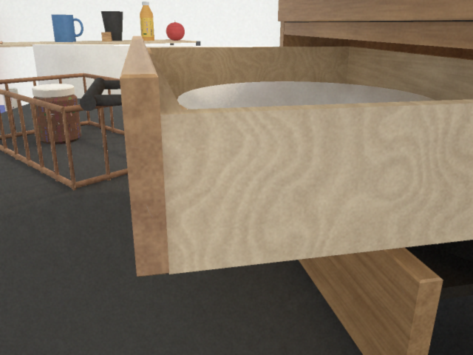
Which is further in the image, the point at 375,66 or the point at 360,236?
the point at 375,66

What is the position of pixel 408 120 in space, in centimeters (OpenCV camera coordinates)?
(6.6, -2.2, 16.2)

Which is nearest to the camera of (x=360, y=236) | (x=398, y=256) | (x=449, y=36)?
(x=360, y=236)

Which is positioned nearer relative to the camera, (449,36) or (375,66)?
(449,36)

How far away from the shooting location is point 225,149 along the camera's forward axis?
0.493ft

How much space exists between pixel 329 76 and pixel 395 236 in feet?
1.471

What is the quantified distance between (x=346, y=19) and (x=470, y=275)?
0.237 metres

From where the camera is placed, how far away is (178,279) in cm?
34.9

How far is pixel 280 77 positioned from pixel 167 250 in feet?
1.507

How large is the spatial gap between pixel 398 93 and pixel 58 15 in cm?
151.3

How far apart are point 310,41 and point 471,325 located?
0.460m

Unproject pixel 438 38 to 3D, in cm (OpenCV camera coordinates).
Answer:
(13.4, -9.2, 28.0)

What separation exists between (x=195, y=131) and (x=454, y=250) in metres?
0.292

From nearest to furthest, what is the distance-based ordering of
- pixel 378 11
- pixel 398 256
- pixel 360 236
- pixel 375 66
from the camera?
pixel 360 236 < pixel 398 256 < pixel 378 11 < pixel 375 66

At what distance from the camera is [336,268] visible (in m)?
0.274

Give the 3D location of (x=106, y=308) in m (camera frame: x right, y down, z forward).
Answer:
(-0.096, 0.097, 0.312)

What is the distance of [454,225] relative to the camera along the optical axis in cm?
18.5

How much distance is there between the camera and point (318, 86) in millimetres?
484

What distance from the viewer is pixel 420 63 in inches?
17.28

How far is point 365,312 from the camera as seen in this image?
0.240 meters

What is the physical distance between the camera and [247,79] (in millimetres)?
568

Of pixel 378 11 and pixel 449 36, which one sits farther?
pixel 378 11

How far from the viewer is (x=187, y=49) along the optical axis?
538 mm
